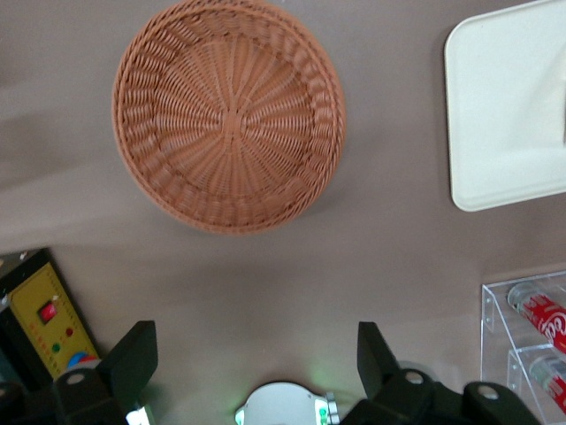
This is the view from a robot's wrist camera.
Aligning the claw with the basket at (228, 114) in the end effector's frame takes six centimetres to the left and fourteen centimetres up.
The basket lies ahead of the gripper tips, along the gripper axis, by thirty-three centimetres.
